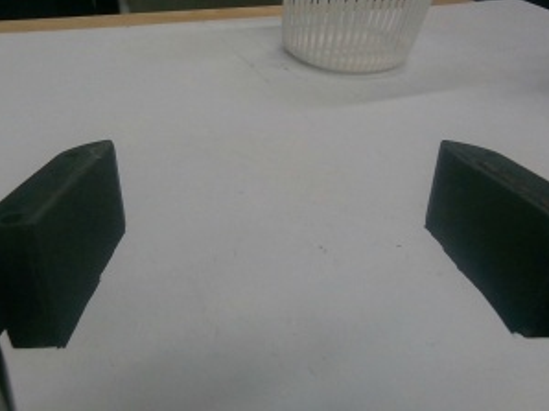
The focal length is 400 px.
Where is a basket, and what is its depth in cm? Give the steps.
Position in the image: (354, 10)
Edges: (282, 20), (422, 20)
Size in pixels = 422 − 282 = 140 px
Real size ≈ 12.0 cm
Distance = focal length × real size / size in pixels = 400 × 12.0 / 140 = 34.3 cm
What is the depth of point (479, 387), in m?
0.15
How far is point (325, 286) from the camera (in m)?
0.17
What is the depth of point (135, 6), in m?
1.53
